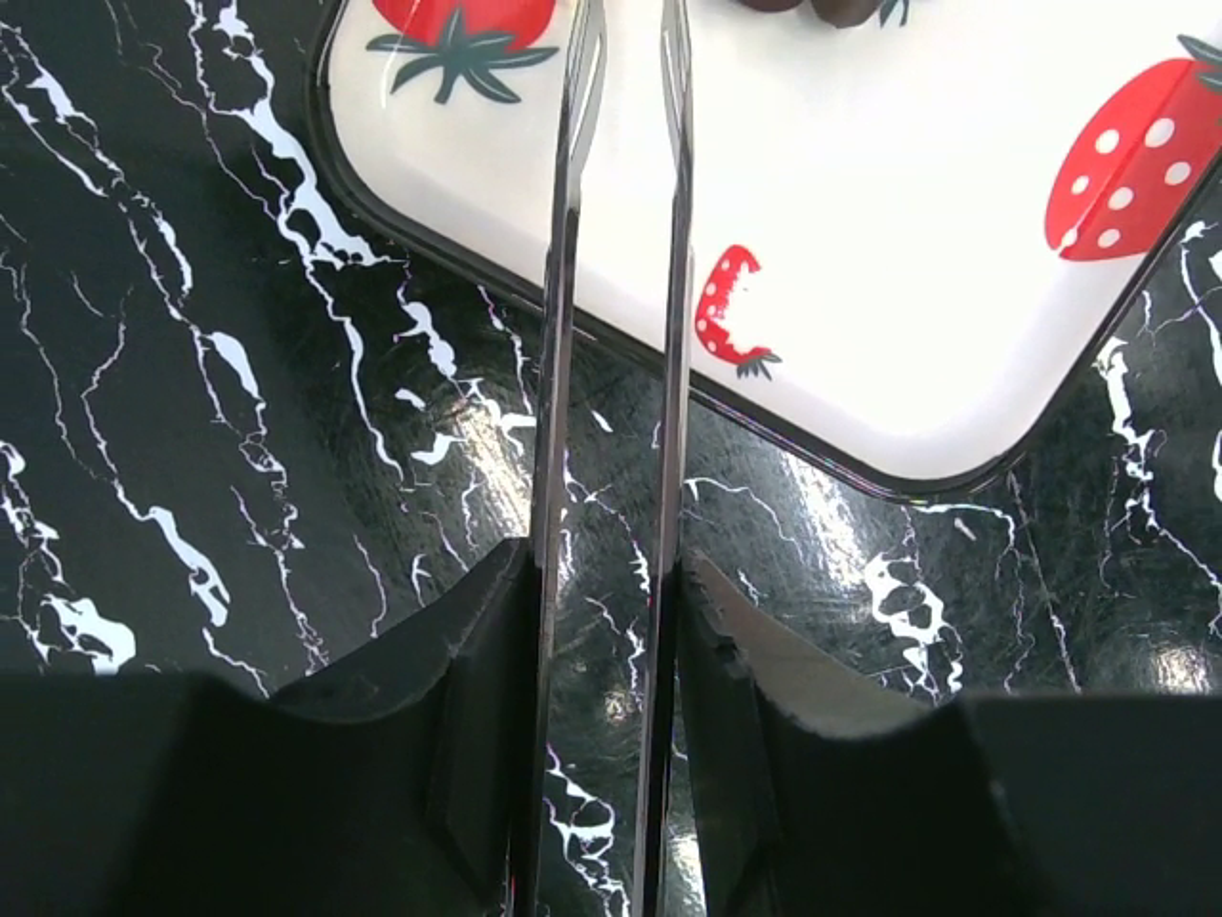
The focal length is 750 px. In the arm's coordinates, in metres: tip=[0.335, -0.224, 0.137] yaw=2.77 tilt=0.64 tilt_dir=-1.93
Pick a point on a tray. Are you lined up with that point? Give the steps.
Tray: at (944, 186)
Where the gripper would land if lowered vertically: (610, 442)
Gap right in the picture ≈ 0.108 m
Gap up in the picture ≈ 0.089 m
Picture right, in the arm's axes = (cos(yaw), sin(yaw)) = (cos(2.77), sin(2.77)) = (-0.932, 0.363)
Picture up, in the arm's axes = (-sin(yaw), cos(yaw)) = (-0.363, -0.932)
Move = gap right × picture right + gap up × picture up = 0.108 × (-0.932, 0.363) + 0.089 × (-0.363, -0.932) = (-0.133, -0.044) m
New position = tip + move = (0.335, -0.224) + (-0.133, -0.044) = (0.202, -0.268) m
Distance to move = √((-0.133)² + (-0.044)²) = 0.140 m
Lined up (within 0.02 m)? 0.140 ≥ 0.02, so no
